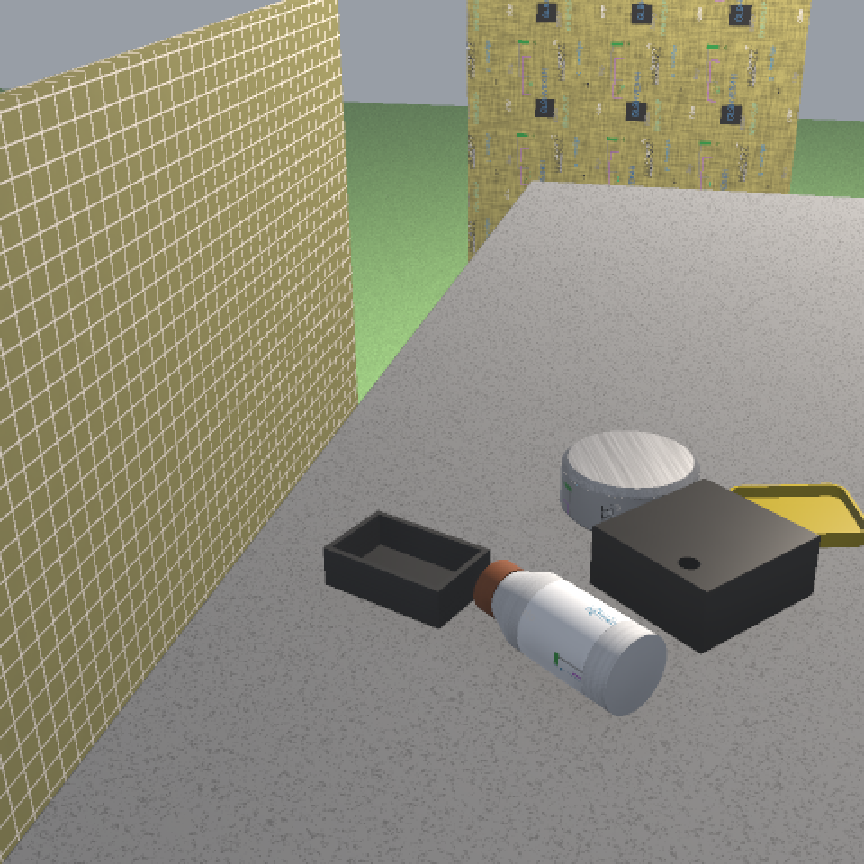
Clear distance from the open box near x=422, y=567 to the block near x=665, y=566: 56 mm
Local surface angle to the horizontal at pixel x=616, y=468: 0°
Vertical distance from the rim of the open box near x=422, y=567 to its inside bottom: 21 mm
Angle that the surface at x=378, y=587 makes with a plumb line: 0°
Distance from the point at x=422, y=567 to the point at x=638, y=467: 148 mm
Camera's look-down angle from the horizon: 26°
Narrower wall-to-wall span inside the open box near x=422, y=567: 43 mm
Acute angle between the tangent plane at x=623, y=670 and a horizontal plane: 89°
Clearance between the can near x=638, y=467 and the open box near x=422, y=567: 82 mm
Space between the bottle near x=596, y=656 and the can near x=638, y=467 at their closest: 91 mm
